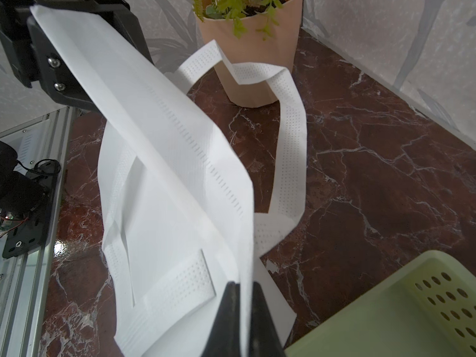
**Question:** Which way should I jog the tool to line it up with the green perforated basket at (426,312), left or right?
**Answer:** right

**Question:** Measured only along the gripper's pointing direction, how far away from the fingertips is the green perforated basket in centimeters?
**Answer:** 8.7

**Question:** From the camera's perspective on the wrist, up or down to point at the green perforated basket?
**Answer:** down

